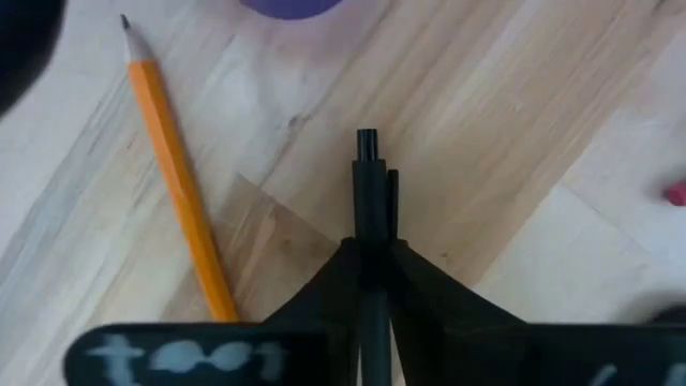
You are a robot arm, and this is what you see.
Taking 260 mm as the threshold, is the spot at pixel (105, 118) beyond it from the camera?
no

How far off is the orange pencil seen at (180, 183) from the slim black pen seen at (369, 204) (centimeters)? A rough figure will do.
Roughly 6 cm.

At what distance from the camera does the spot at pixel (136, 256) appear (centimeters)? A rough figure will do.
Close to 11 cm.

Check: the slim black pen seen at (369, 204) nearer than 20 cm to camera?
yes

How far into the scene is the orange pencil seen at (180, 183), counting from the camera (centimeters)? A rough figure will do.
I'd say 10 cm.

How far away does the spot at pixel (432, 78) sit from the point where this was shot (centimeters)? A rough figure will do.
Estimated at 11 cm.

